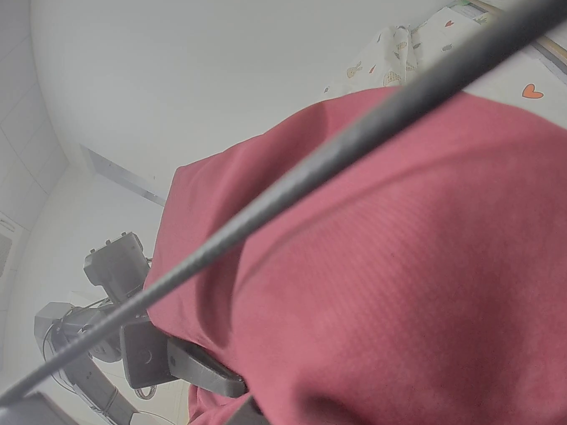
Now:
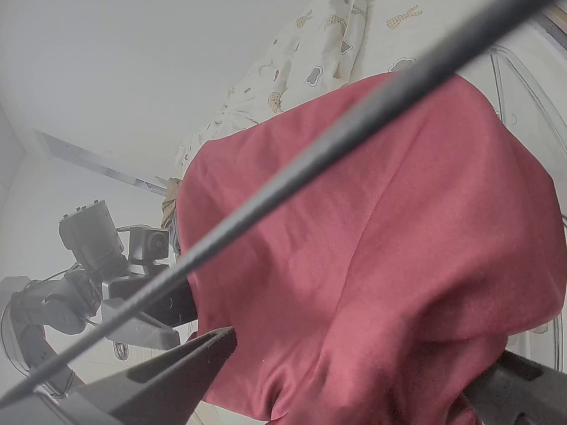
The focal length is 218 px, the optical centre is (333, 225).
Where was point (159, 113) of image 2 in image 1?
[205, 149]
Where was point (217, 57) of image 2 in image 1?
[266, 103]
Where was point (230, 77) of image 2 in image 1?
[277, 123]
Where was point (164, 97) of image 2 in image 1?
[212, 135]
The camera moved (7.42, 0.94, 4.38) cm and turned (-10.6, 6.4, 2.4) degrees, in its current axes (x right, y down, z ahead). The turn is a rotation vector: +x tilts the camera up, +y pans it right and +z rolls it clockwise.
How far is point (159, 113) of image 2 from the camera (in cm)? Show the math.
Same point in image 1: (205, 149)
Lens distortion: too large to triangulate
Depth: about 118.2 cm
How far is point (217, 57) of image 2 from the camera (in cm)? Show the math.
Same point in image 1: (266, 103)
Lens distortion: too large to triangulate
Depth: about 85.0 cm
